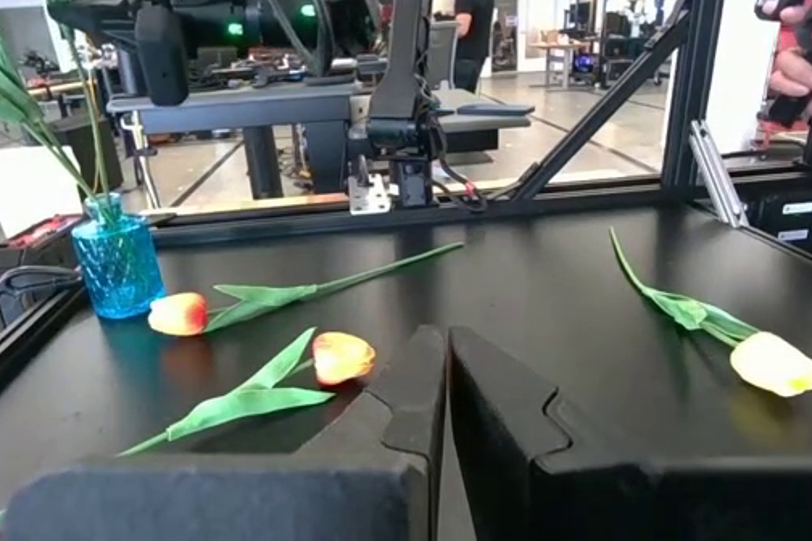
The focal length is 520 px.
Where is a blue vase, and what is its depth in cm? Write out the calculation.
Position in the image: (116, 263)
Edge pixels: (99, 195), (134, 316)
Size in the image = sqrt((134 - 99)^2 + (316 - 195)^2) = 126 px
True size: about 11.2 cm
Distance from the camera = focal length * true size / size in the image = 520 * 11.2 / 126 = 46.2 cm
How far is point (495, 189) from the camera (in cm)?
72.9
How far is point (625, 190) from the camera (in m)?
0.69
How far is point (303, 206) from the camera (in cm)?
70.2
